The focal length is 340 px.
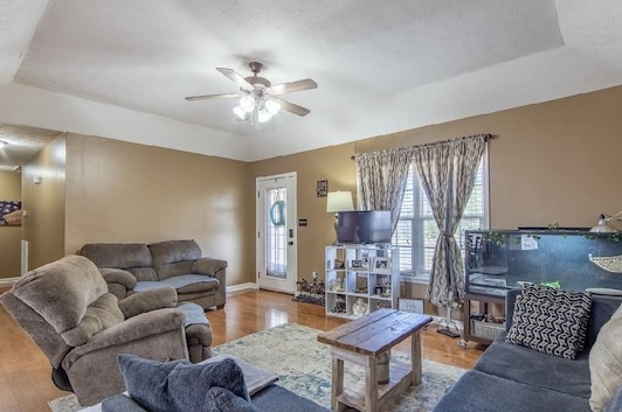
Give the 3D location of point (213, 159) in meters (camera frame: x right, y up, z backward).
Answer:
(-1.75, 0.83, -5.99)

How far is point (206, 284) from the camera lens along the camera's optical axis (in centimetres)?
468

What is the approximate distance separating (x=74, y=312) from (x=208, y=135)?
412cm

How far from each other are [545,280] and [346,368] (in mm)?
2031

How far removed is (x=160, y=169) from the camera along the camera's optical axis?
5291 millimetres

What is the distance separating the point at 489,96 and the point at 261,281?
469 cm

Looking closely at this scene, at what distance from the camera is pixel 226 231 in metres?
6.17

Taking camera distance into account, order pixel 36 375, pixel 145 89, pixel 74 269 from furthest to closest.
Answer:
pixel 145 89 > pixel 36 375 > pixel 74 269

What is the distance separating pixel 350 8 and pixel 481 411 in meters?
2.59

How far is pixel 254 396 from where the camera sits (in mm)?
1588

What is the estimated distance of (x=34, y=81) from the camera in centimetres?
365

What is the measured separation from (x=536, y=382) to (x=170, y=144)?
529 cm

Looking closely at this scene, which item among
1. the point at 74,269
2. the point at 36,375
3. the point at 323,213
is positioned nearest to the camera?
the point at 74,269

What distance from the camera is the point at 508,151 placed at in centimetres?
383

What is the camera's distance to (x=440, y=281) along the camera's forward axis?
4062 millimetres

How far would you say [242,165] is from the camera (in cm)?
652

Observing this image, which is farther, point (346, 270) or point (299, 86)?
point (346, 270)

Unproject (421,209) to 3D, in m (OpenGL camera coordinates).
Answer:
(1.45, -0.05, -4.49)

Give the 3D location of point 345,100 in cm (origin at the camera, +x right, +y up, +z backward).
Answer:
(44, 135, -438)

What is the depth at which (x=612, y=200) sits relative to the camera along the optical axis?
3264mm

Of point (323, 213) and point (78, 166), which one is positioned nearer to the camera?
point (78, 166)

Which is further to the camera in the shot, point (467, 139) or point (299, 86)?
point (467, 139)

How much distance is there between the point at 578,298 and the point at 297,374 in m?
2.11
